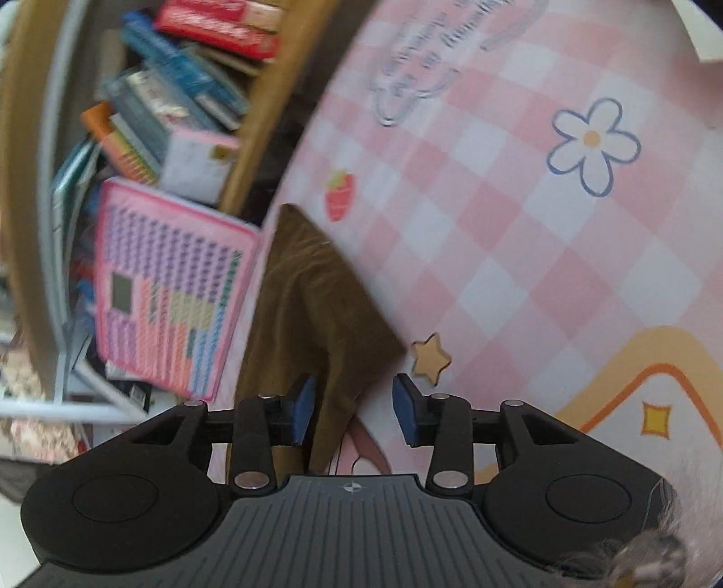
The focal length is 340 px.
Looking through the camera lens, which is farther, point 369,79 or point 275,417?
point 369,79

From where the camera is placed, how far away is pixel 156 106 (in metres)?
0.28

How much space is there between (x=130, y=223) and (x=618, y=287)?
43.3 cm

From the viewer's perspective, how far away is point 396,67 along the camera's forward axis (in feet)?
0.62

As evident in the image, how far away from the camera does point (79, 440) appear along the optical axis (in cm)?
60.4

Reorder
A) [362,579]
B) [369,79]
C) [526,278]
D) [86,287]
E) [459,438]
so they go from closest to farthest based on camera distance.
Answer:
1. [362,579]
2. [459,438]
3. [526,278]
4. [369,79]
5. [86,287]

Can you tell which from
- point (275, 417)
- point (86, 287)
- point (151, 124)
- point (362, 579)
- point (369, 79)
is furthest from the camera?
point (86, 287)

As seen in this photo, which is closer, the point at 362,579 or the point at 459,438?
the point at 362,579

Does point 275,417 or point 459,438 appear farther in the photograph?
point 275,417

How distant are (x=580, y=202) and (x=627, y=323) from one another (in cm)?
4.8

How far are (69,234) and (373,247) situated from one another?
367mm

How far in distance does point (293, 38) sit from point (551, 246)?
31.2cm

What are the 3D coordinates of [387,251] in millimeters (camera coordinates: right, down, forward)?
(21, -29, 191)

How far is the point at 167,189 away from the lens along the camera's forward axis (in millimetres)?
334

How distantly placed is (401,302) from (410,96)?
0.421ft

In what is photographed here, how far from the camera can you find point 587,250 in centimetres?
10.1

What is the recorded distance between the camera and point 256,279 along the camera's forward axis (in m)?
0.36

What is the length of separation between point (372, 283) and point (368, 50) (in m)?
0.19

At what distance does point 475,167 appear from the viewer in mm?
143

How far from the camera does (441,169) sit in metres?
0.16

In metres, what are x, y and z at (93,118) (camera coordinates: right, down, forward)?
(-0.301, -0.214, 0.264)

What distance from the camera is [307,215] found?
268 mm

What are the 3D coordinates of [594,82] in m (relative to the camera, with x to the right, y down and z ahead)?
(0.101, -0.091, 0.089)
